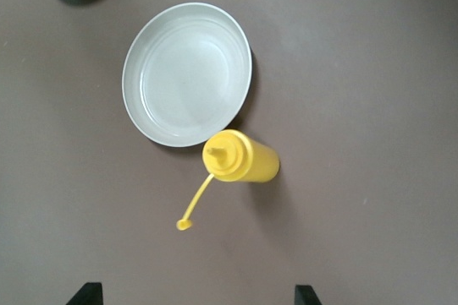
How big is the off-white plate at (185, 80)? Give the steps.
Real size ~ 19.7 cm
Edge pixels: (139, 129), (234, 19)
Apparent size = sqrt((234 - 139)**2 + (129 - 19)**2) = 145 px
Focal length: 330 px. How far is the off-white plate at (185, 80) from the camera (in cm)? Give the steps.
Depth = focal length * real size / apparent size = 330 * 19.7 / 145 = 44.8 cm
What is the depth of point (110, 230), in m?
0.51
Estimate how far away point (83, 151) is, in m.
0.54
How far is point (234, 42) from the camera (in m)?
0.43
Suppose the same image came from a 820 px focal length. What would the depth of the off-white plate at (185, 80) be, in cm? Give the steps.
Depth = focal length * real size / apparent size = 820 * 19.7 / 145 = 111.4 cm
